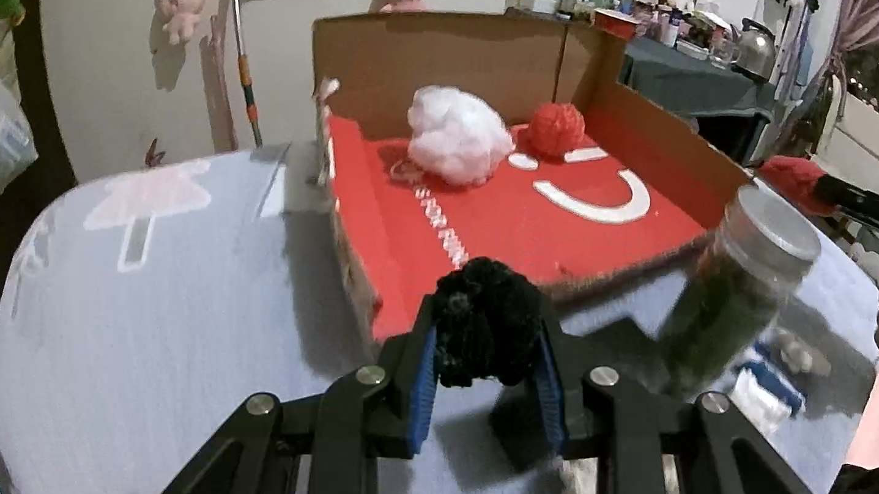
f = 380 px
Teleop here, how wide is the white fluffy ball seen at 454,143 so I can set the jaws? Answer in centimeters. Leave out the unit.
9.4

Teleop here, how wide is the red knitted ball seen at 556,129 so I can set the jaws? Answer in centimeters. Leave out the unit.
6.1

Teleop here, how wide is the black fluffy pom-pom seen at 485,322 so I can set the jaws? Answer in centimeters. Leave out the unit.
2.9

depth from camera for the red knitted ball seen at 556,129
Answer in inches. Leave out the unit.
15.2

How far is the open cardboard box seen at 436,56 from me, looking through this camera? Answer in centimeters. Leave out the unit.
35.9

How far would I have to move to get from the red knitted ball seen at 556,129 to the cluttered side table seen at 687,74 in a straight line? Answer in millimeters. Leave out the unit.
894

